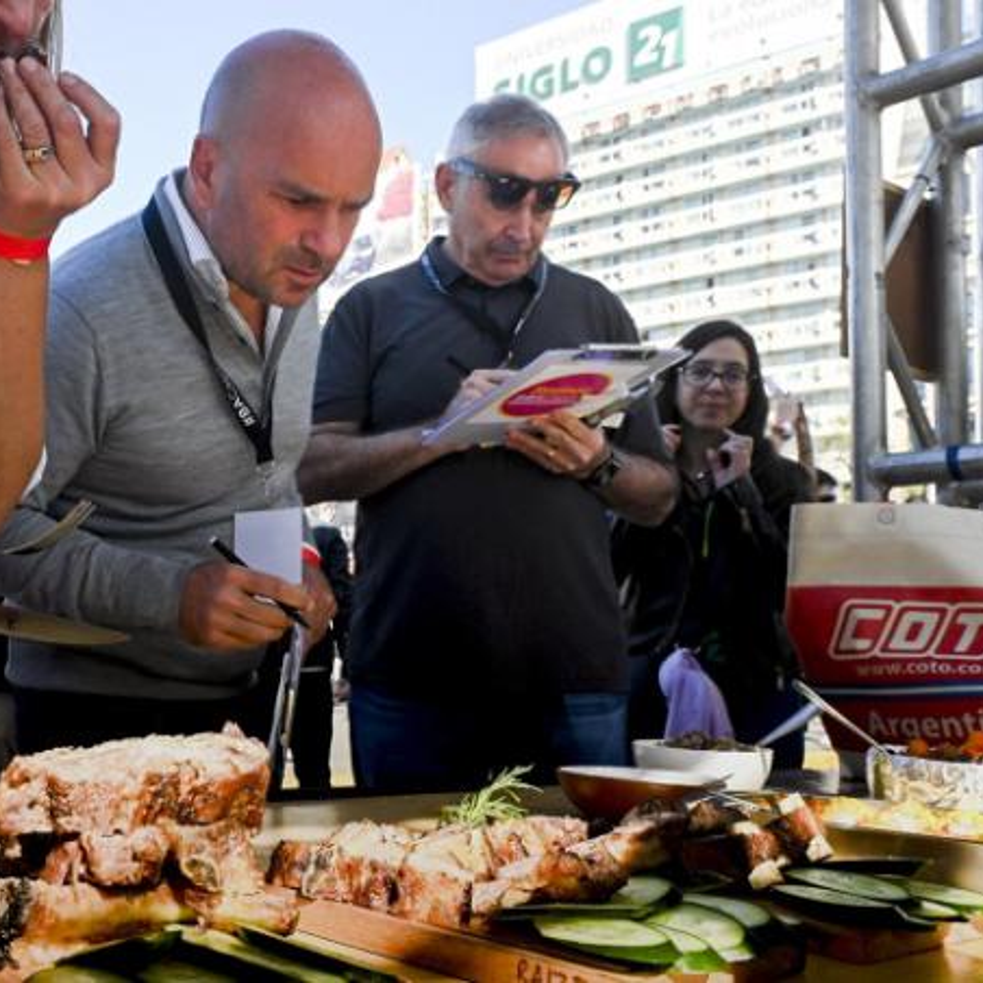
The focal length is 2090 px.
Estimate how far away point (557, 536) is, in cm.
244.7
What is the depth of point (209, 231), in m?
2.184
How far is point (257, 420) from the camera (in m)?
2.120
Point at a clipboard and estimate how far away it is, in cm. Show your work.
Position in the image: (560, 390)
Endpoints: (425, 433), (688, 351)
Size in pixels = √((688 − 425)² + (433 − 351)²) = 275 px
Actual size ≈ 29.9 cm
Depth = focal length × actual size / size in pixels = 2090 × 29.9 / 275 = 227.2 cm
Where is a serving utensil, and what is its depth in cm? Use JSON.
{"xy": [31, 623], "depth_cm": 140.9}
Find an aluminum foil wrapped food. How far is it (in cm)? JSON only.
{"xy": [981, 786], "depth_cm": 162.5}
